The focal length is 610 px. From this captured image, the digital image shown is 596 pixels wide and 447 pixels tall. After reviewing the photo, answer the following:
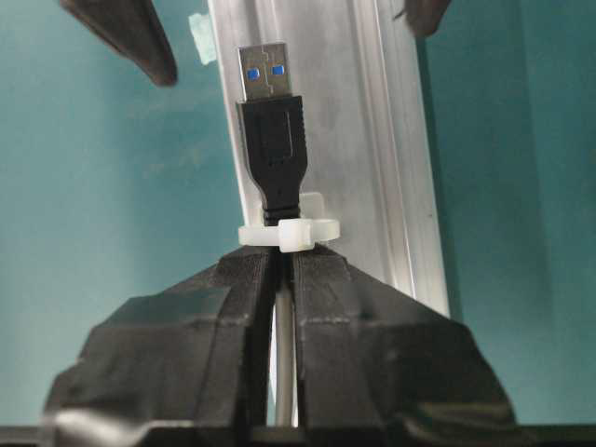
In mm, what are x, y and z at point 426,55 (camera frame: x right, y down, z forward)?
(45, -60, 205)

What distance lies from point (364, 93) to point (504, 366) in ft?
0.367

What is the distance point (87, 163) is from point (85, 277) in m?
0.040

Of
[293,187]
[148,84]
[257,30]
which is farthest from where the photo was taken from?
[148,84]

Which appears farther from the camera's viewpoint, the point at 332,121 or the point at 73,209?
the point at 73,209

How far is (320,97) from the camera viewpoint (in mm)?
181

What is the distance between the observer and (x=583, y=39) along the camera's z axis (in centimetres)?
20.4

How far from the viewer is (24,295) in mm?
215

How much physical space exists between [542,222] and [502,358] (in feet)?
0.167

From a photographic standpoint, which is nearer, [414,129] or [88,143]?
[414,129]

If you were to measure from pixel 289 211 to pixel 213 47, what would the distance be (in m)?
0.079

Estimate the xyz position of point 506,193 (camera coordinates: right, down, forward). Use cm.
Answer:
(7.4, -1.4, 21.1)

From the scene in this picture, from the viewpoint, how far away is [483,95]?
0.206m

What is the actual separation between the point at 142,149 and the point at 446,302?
0.114 meters

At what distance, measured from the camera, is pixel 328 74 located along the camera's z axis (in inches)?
7.10

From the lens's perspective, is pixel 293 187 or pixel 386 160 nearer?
pixel 293 187

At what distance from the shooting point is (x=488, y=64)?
0.205 metres

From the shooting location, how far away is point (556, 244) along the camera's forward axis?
213 mm

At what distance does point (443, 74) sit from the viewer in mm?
205

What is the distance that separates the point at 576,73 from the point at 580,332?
0.091 meters

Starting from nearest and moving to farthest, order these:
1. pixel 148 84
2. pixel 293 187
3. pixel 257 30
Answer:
pixel 293 187 → pixel 257 30 → pixel 148 84

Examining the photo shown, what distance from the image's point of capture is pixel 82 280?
214 millimetres

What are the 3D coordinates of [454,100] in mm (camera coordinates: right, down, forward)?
(55, -45, 207)
